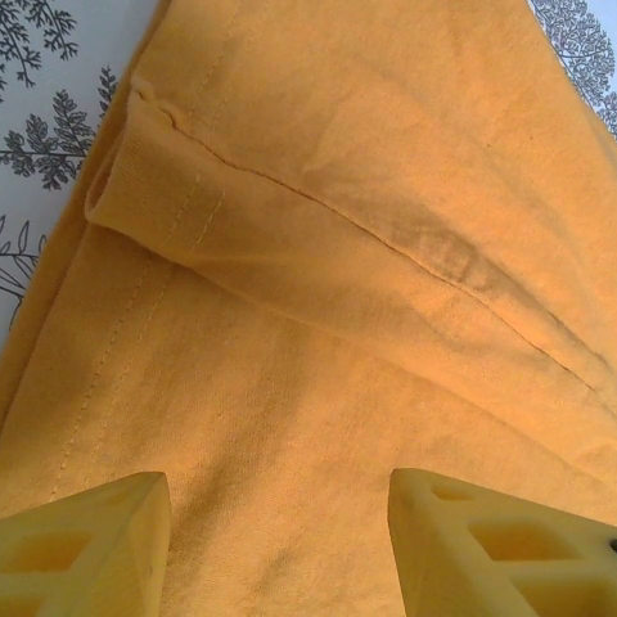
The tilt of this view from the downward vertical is 34 degrees.
